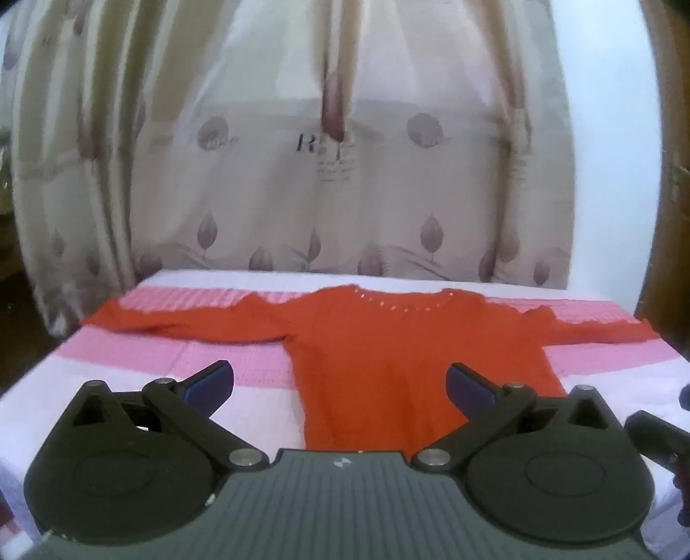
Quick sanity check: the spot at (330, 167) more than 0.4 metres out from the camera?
Yes.
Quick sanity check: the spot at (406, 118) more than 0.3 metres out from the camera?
Yes.
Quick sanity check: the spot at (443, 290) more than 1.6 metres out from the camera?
No.
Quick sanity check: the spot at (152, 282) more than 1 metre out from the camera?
No.
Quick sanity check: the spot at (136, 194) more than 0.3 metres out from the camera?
Yes.
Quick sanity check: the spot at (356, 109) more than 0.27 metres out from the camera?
Yes.
